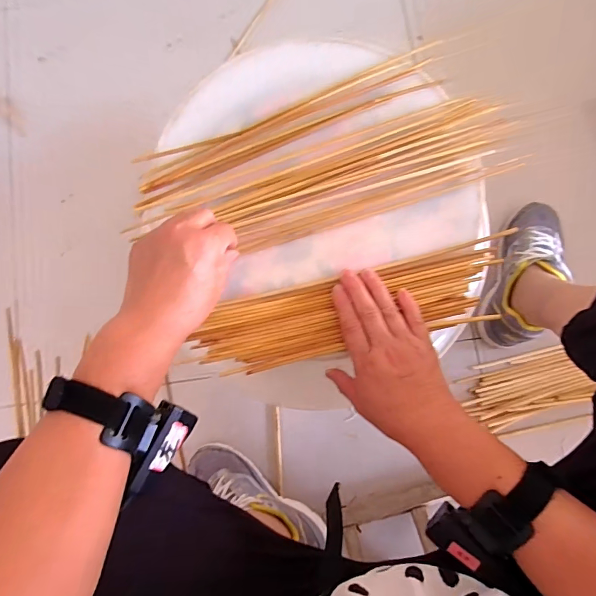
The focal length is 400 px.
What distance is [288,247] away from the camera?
394mm

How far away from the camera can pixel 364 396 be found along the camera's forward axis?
14.37 inches

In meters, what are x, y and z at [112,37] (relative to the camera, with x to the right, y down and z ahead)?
(-0.416, -0.584, 0.895)

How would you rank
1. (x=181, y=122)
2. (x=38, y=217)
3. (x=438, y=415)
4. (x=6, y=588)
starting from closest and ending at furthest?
(x=6, y=588)
(x=438, y=415)
(x=181, y=122)
(x=38, y=217)

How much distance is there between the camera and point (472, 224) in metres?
0.402

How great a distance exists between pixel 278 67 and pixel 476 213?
0.257 meters

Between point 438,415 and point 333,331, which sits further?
point 333,331

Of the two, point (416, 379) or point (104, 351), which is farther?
point (416, 379)

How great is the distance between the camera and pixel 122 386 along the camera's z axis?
0.898ft

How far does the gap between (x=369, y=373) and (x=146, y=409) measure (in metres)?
0.186

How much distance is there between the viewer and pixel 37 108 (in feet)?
2.635

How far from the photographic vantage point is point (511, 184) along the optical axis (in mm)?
820

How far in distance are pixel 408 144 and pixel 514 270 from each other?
0.321 m

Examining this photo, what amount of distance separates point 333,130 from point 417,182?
0.344 ft

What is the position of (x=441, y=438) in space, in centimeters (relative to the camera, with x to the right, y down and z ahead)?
(11.8, 11.5, 32.7)

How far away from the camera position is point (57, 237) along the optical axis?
0.762 metres

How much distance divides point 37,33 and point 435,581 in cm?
115.0

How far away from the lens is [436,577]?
31.0cm

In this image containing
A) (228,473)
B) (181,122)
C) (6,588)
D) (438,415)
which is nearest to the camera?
(6,588)

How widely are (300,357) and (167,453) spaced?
0.141 meters

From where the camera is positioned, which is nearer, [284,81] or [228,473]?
[284,81]

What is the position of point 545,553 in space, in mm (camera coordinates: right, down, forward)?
(169, 175, 273)

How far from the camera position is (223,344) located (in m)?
0.382
